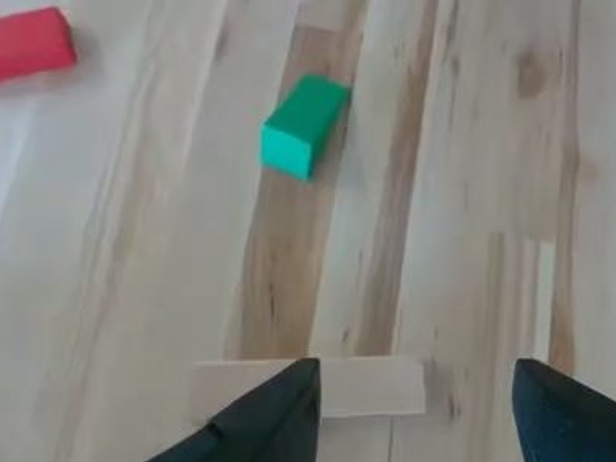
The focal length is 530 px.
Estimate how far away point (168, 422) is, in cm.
27.0
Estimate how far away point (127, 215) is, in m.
0.29
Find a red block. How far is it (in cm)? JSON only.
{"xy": [8, 44], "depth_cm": 29.4}
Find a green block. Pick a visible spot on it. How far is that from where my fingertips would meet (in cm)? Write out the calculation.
Where the fingertips would meet: pixel (426, 386), depth ~ 11.0 cm
Green block: pixel (304, 124), depth ~ 29.4 cm
Ahead = object depth - fingertip depth = 29.4 - 11.0 = 18.4 cm
Right of the fingertips ~ -5.1 cm
Down from the fingertips ~ -11.4 cm
Distance = sqrt(ahead**2 + right**2 + down**2) = sqrt(18.4**2 + (-5.1)**2 + (-11.4)**2) = 22.2 cm
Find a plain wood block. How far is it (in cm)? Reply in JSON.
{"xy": [371, 387], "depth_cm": 27.4}
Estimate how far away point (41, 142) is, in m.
0.30
